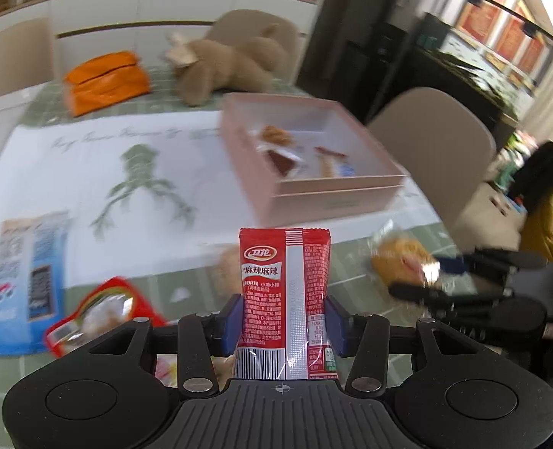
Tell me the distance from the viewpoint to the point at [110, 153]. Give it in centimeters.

33.2 cm

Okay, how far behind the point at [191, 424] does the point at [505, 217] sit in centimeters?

216.9 cm

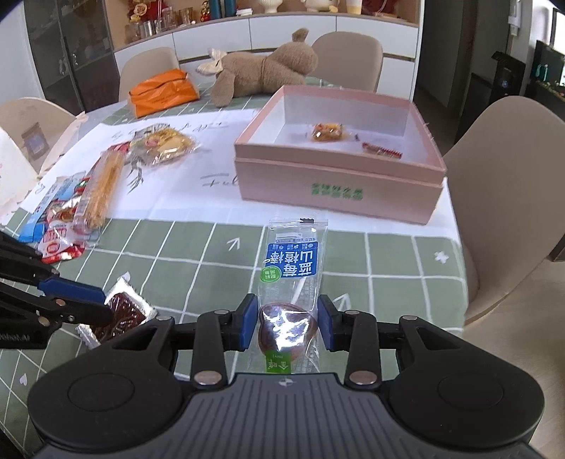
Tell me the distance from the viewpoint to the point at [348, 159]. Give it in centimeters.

21.5 cm

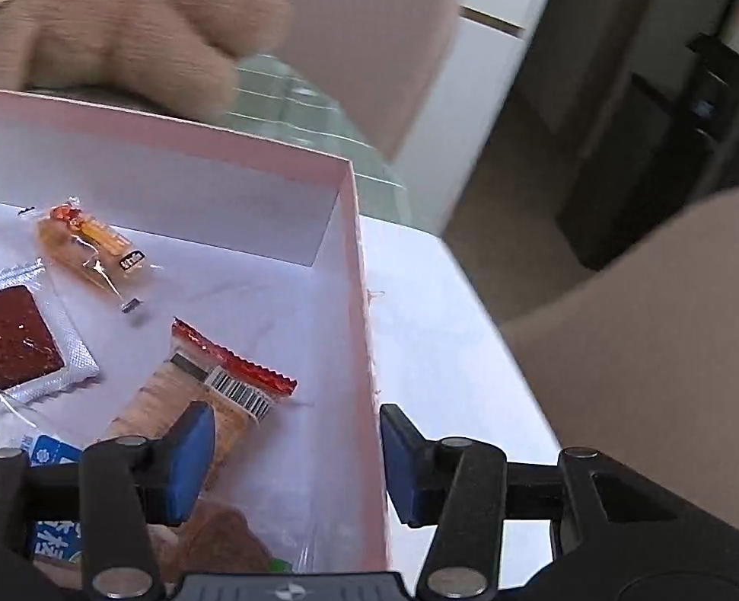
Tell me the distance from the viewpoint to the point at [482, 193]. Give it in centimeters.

221.3 cm

